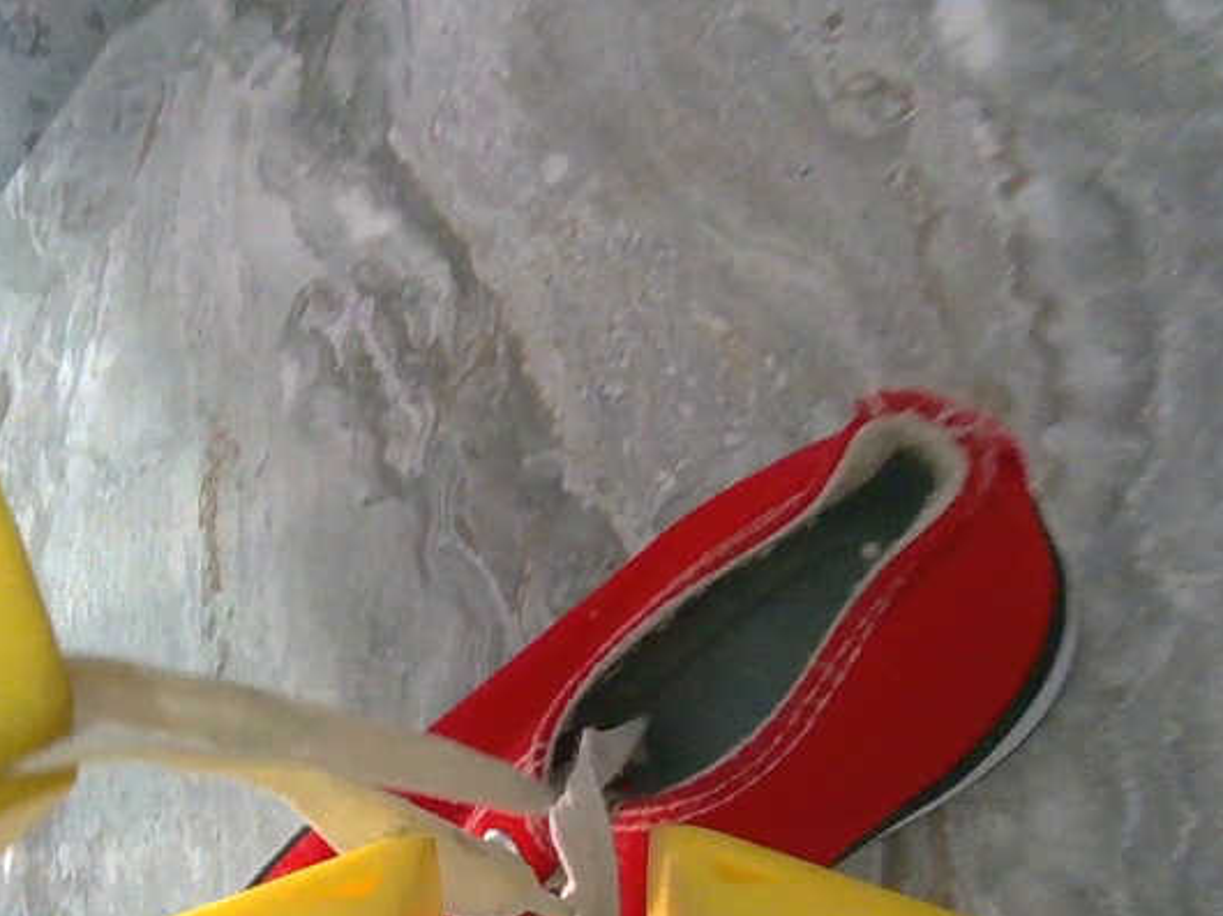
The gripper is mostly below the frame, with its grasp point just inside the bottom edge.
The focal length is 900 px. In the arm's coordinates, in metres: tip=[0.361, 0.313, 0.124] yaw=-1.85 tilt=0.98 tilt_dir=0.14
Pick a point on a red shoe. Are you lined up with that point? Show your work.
Red shoe: at (836, 647)
Where the gripper would land, going straight down: (818, 895)
Offset right in the picture ~ 0.024 m
Offset up in the picture ~ 0.030 m
Picture right, in the arm's axes = (cos(yaw), sin(yaw)) = (cos(-1.85), sin(-1.85)) = (-0.276, -0.961)
Picture up, in the arm's axes = (-sin(yaw), cos(yaw)) = (0.961, -0.276)
Move = offset right * picture right + offset up * picture up = 0.024 * (-0.276, -0.961) + 0.030 * (0.961, -0.276) = (0.022, -0.031) m
Goal = tip + move = (0.361, 0.313) + (0.022, -0.031) = (0.383, 0.282) m
Distance to move = sqrt(0.022**2 + (-0.031)**2) = 0.038 m
Lined up (within 0.02 m)? 0.038 >= 0.02, so no
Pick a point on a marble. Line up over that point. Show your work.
Marble: at (384, 296)
Where the gripper would land, going straight down: (818, 895)
Offset right in the picture ~ -0.116 m
Offset up in the picture ~ 0.189 m
Picture right, in the arm's axes = (cos(yaw), sin(yaw)) = (cos(-1.85), sin(-1.85)) = (-0.276, -0.961)
Picture up, in the arm's axes = (-sin(yaw), cos(yaw)) = (0.961, -0.276)
Move = offset right * picture right + offset up * picture up = -0.116 * (-0.276, -0.961) + 0.189 * (0.961, -0.276) = (0.214, 0.059) m
Goal = tip + move = (0.361, 0.313) + (0.214, 0.059) = (0.575, 0.372) m
Distance to move = sqrt(0.214**2 + 0.059**2) = 0.222 m
Lined up to begin with (within 0.02 m)? 0.222 >= 0.02, so no
